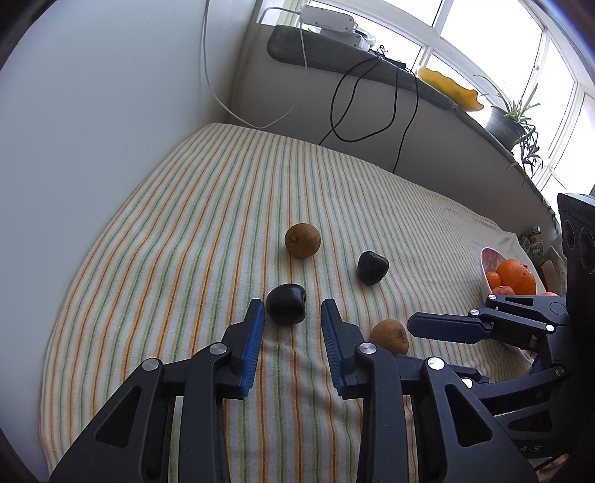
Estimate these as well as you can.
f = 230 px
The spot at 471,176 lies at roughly 46.2 centimetres from the camera.
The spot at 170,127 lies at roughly 19.7 centimetres from the camera.
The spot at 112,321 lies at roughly 9.7 centimetres from the camera.
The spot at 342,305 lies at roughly 15.0 centimetres from the camera.
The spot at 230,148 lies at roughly 25.4 centimetres from the camera.
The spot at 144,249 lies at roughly 13.6 centimetres from the camera.
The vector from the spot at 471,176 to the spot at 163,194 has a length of 68.7 centimetres.
